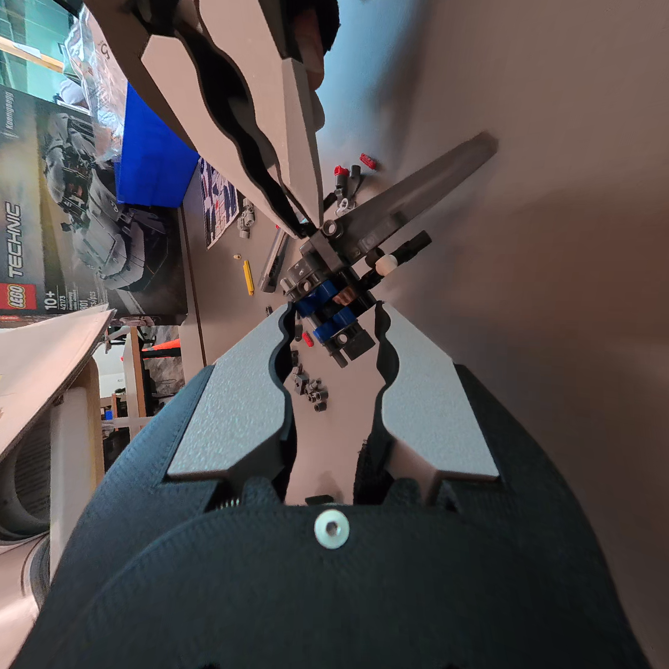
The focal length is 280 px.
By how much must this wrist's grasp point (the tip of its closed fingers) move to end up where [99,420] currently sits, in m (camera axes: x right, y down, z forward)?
(-0.237, 0.102, 0.130)

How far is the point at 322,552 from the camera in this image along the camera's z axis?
0.153 ft

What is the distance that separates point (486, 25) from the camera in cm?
13.2

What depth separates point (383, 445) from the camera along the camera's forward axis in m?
0.071

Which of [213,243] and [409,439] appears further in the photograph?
[213,243]

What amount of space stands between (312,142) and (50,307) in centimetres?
54.0

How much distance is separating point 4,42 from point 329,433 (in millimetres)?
7406

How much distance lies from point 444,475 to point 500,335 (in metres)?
0.097

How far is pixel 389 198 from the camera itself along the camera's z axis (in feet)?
0.447

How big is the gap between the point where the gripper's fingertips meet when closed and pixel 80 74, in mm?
635

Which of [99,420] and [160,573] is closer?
[160,573]

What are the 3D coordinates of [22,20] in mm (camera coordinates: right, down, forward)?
(-4570, -4610, 4115)

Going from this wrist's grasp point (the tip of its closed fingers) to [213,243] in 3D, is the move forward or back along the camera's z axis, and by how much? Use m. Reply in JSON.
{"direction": "forward", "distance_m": 0.281}

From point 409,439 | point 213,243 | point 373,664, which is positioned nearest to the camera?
point 373,664

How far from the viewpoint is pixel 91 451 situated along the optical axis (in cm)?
26.4

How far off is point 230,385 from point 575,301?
0.135 metres

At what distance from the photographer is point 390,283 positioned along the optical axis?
183mm

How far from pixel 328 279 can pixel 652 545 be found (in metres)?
0.161

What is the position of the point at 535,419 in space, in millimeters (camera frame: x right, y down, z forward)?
(90, 38, 126)

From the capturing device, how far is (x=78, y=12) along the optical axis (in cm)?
139.7

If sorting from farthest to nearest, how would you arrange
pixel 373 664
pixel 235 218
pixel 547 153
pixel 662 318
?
pixel 235 218, pixel 547 153, pixel 662 318, pixel 373 664

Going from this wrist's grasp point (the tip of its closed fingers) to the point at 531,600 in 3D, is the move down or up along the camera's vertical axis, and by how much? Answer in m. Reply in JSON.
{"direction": "down", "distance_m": 0.055}

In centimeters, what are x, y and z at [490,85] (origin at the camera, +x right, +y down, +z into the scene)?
(7.4, -11.8, 13.3)

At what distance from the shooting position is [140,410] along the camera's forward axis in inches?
56.33

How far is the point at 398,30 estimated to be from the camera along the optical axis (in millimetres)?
168

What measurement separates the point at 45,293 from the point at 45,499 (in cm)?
35.4

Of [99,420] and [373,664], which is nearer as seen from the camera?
[373,664]
